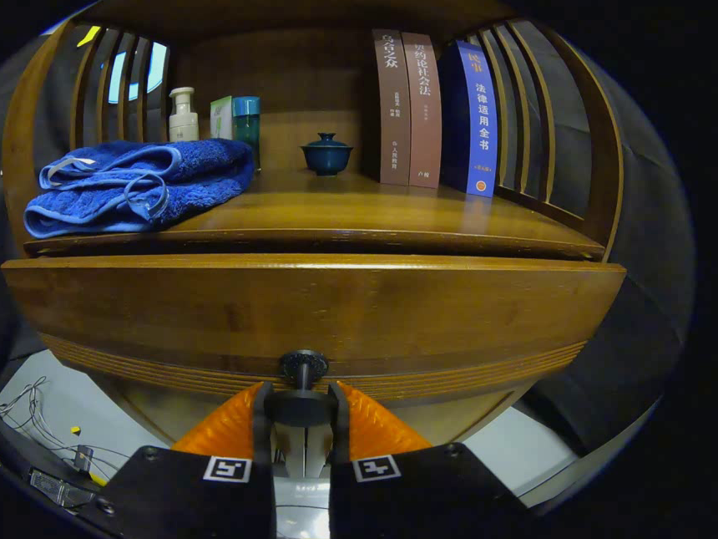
Depth to the point at (415, 280), please. (in m)
=> 0.118
What's the distance from my viewpoint to the point at (295, 73)? (in m)
=> 0.347
By what amount is the point at (164, 99) deeper than the point at (248, 424)? (in m)
=> 0.211
